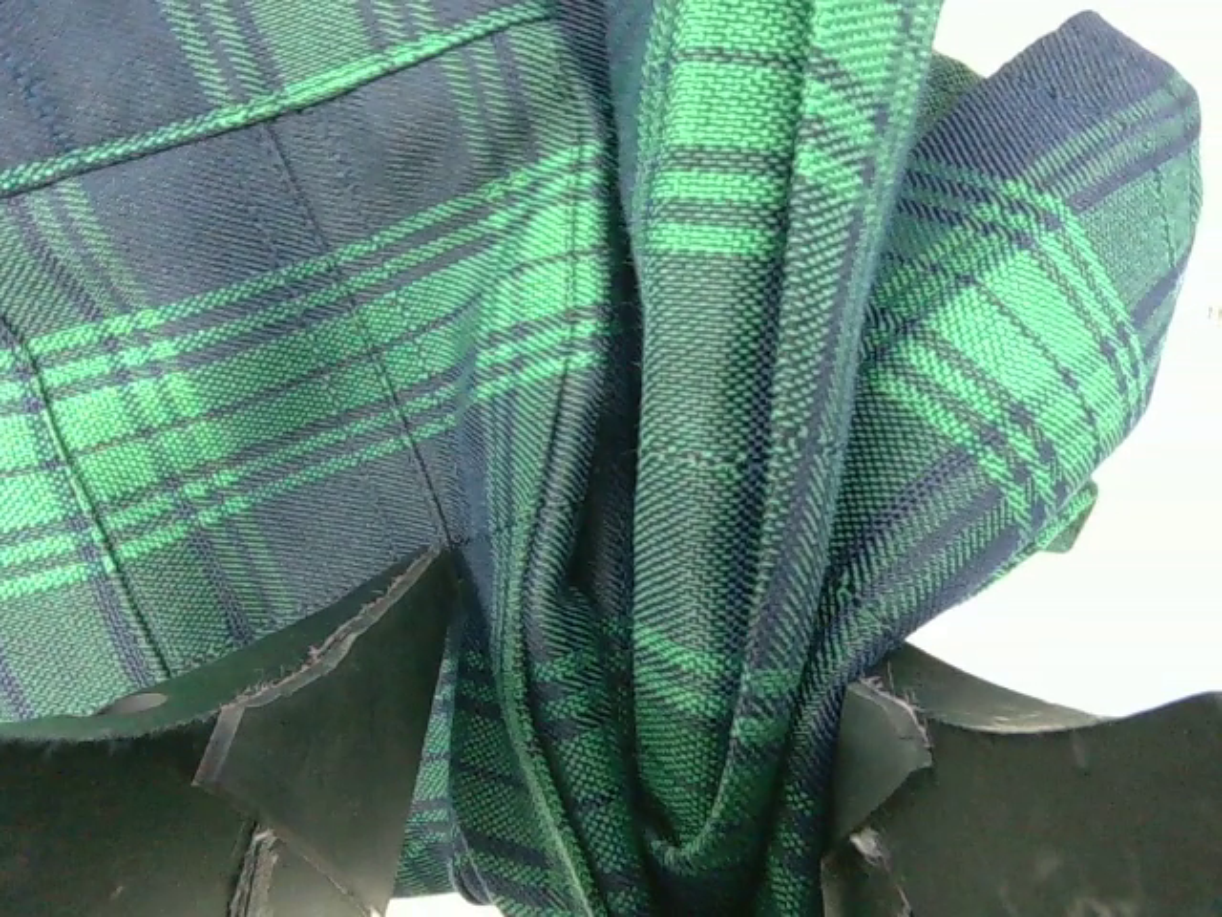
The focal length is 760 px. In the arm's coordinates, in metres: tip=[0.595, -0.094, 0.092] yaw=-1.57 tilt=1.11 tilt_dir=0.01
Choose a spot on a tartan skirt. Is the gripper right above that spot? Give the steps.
Tartan skirt: pixel (745, 384)
Spot straight below the gripper: (588, 561)
Gap right in the image ≈ 0.023 m
Gap up in the image ≈ 0.013 m
Image right, in the arm's axes = (cos(yaw), sin(yaw)) = (cos(-1.57), sin(-1.57)) = (0.001, -1.000)
Image up, in the arm's axes = (-sin(yaw), cos(yaw)) = (1.000, 0.001)
Move = gap right × image right + gap up × image up = 0.023 × (0.001, -1.000) + 0.013 × (1.000, 0.001) = (0.013, -0.023) m
Target = tip + move = (0.595, -0.094) + (0.013, -0.023) = (0.608, -0.117) m
Distance to move = √(0.013² + (-0.023)²) = 0.026 m
Lined up (within 0.02 m)? 0.026 ≥ 0.02, so no
